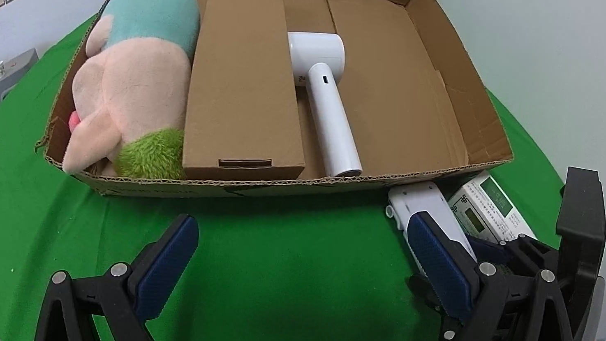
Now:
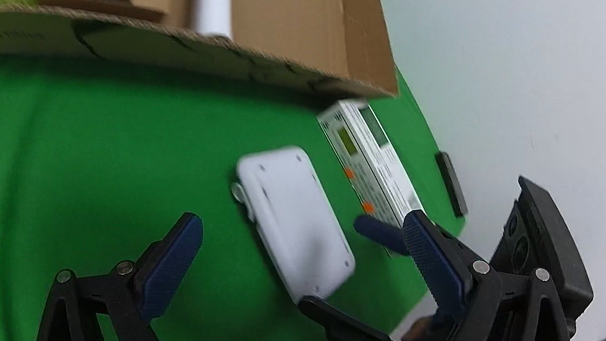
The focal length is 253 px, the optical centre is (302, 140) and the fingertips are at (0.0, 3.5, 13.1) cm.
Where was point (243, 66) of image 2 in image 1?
[376, 184]
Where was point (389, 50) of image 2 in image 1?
[494, 114]
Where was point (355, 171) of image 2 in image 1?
[484, 245]
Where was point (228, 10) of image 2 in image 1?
[351, 140]
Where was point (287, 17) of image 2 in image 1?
[400, 114]
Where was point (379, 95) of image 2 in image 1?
[497, 165]
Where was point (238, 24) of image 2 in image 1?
[362, 141]
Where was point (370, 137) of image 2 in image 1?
[494, 210]
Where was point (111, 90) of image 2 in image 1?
[264, 220]
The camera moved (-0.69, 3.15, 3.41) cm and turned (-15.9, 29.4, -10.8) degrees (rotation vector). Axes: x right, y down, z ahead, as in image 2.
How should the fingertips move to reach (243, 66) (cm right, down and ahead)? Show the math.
Match in image 1: (376, 184)
Lens distortion: too large to triangulate
Estimated depth ≈ 16.6 cm
Right of the camera ≈ -4.1 cm
Down from the camera ≈ -5.1 cm
From the fingertips = (right, down, depth) - fingertips = (-4.1, -5.1, 16.6) - (0.0, 3.5, 13.1) = (-4.1, -8.6, 3.5) cm
Between the fingers? no
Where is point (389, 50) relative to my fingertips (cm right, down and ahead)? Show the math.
Match in image 1: (494, 114)
Lens distortion: too large to triangulate
Estimated depth ≈ 29.4 cm
Right of the camera ≈ 11.0 cm
Down from the camera ≈ -11.5 cm
From the fingertips = (right, down, depth) - fingertips = (11.0, -11.5, 29.4) - (0.0, 3.5, 13.1) = (11.0, -15.0, 16.3) cm
Between the fingers? no
